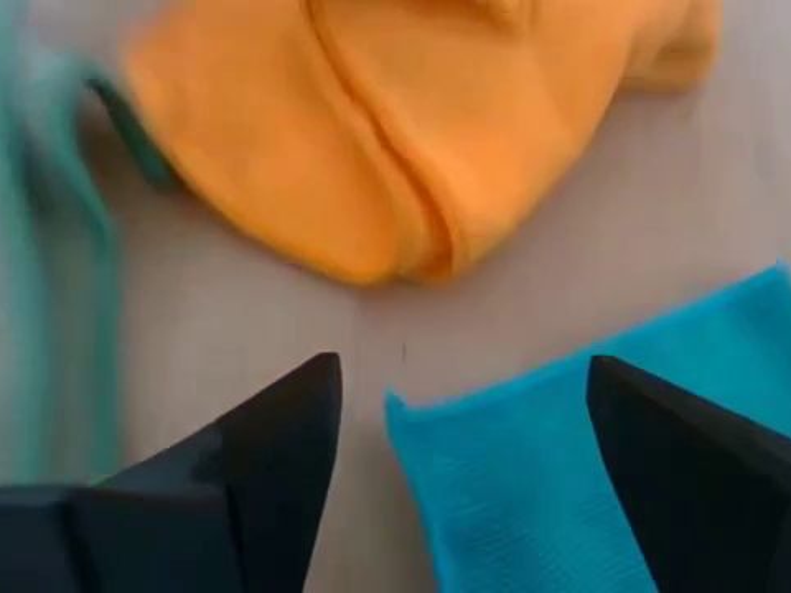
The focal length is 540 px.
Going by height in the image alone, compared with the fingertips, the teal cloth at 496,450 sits lower.
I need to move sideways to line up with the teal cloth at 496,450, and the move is 13 millimeters right.
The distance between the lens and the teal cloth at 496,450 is 140 millimeters.
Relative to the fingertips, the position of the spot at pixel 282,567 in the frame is lower.
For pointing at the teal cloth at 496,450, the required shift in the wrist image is down.
